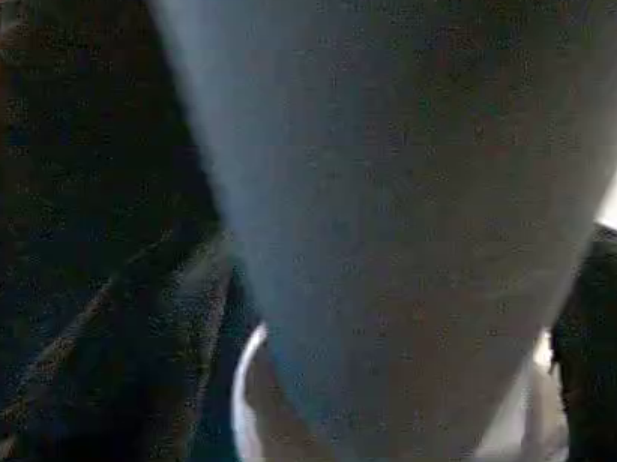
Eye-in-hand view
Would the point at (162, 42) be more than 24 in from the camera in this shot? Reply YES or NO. NO
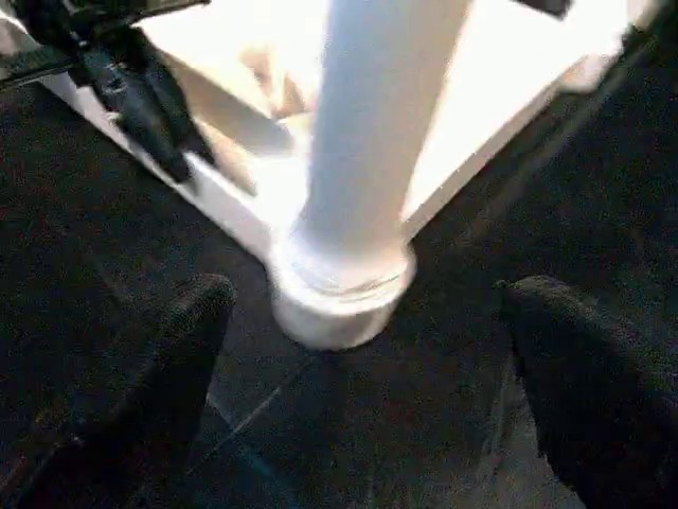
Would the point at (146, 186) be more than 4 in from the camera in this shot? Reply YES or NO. YES
